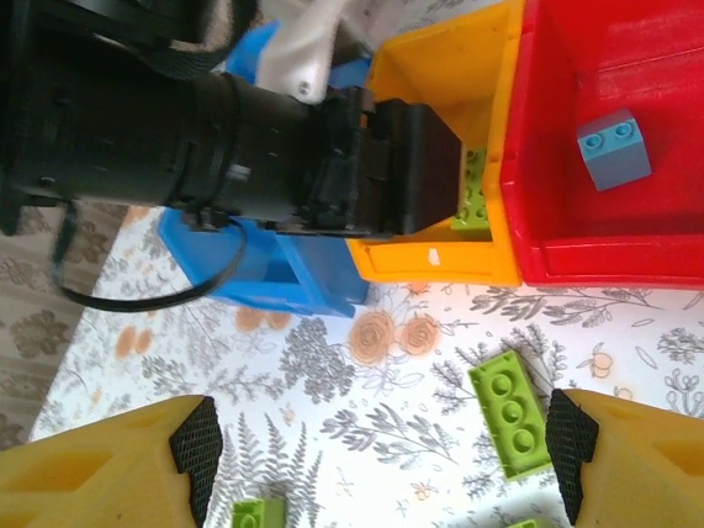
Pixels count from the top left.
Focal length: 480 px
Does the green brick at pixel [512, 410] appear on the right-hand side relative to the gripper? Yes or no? yes
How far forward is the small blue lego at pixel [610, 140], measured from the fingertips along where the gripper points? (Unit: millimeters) about 195 mm
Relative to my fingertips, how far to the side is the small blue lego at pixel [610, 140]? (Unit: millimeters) 132 mm to the right
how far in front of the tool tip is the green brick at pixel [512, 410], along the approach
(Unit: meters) about 0.133 m
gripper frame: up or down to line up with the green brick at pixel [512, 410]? down
